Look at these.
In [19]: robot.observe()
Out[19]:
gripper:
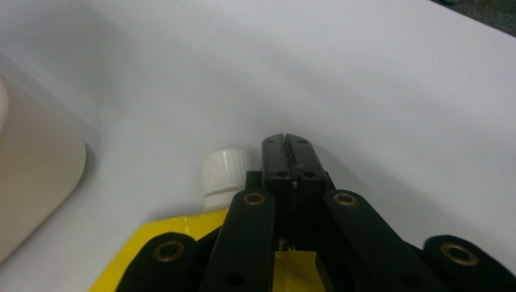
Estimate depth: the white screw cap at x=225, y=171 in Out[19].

Roughly 97 millimeters.

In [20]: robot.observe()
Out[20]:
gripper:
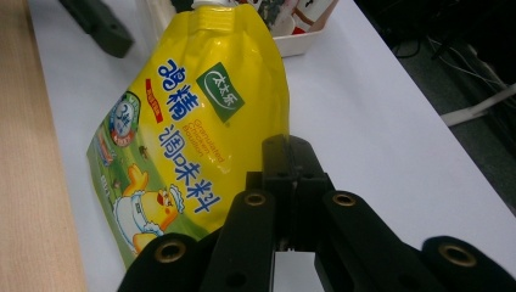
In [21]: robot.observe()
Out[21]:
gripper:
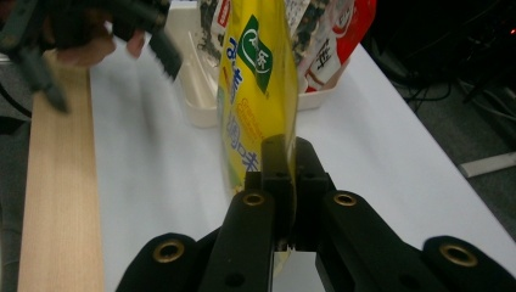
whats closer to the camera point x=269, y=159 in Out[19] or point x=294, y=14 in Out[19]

Point x=269, y=159 in Out[19].

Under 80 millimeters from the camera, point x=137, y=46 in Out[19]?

Nope.

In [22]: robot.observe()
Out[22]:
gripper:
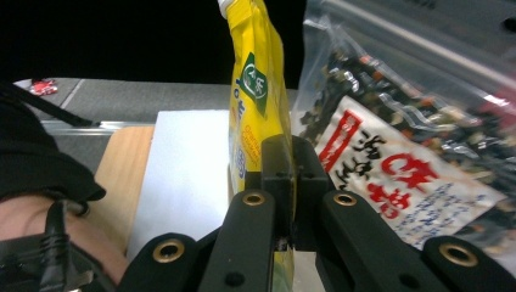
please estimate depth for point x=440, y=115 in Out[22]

Roughly 137 millimeters.

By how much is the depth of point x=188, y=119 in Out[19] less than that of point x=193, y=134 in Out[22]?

263 millimeters.

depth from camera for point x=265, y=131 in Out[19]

Roughly 122 millimeters.

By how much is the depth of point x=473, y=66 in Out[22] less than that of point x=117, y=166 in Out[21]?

188 millimeters.

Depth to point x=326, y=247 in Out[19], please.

Roughly 69 millimeters.

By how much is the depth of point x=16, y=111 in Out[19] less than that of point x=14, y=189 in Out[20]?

163 millimeters.

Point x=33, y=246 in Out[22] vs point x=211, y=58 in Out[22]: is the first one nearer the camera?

Yep.

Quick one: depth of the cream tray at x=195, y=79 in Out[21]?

Roughly 395 millimeters.

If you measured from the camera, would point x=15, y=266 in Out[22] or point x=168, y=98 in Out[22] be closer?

Point x=15, y=266 in Out[22].

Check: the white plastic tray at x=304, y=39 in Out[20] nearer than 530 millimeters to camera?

Yep.

